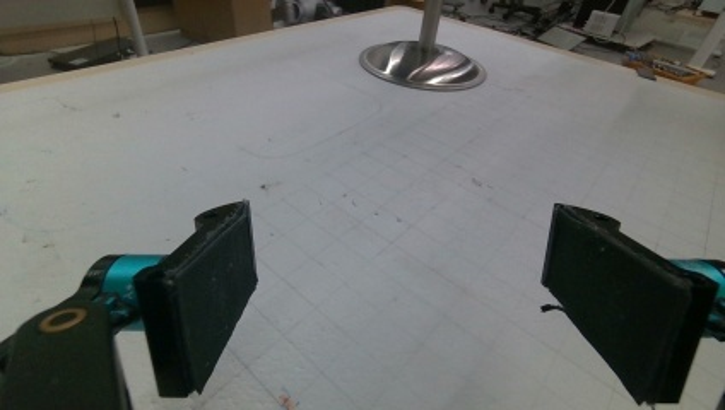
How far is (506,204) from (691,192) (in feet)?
0.51

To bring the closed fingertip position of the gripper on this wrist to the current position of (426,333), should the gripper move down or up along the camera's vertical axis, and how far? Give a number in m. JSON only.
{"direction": "down", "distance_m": 0.052}

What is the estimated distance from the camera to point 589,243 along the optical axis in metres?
0.08

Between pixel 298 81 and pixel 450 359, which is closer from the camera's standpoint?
pixel 450 359

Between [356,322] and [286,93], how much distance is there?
248 millimetres

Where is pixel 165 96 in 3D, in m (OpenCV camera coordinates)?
(-0.175, -0.095, 0.325)

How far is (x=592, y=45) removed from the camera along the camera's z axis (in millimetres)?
2790

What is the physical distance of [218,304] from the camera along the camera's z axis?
78 millimetres

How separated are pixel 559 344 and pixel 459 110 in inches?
9.36

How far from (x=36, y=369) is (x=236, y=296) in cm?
4.1

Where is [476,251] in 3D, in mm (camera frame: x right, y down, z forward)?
(64, 27, 211)

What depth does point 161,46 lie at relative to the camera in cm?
208.6

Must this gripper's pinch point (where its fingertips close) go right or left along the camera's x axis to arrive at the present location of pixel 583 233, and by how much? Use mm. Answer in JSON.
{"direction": "right", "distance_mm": 41}

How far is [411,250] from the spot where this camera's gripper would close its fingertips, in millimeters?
97

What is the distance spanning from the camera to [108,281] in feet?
0.24

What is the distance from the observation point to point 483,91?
393 millimetres

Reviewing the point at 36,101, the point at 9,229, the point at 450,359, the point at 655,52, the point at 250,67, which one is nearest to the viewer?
the point at 450,359

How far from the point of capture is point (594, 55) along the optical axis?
2608mm

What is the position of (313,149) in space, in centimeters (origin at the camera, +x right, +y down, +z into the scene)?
(-3.7, -4.1, 27.9)

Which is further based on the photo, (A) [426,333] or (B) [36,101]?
(B) [36,101]

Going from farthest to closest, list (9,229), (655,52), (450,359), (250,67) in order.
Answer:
1. (655,52)
2. (250,67)
3. (9,229)
4. (450,359)

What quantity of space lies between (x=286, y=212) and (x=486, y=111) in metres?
0.23

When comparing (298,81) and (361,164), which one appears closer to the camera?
(361,164)

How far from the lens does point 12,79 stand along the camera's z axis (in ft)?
5.54

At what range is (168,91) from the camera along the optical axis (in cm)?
33.3

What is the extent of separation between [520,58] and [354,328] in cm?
45.8

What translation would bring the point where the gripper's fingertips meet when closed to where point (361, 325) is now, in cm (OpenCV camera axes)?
(-1.0, 4.8, 5.6)
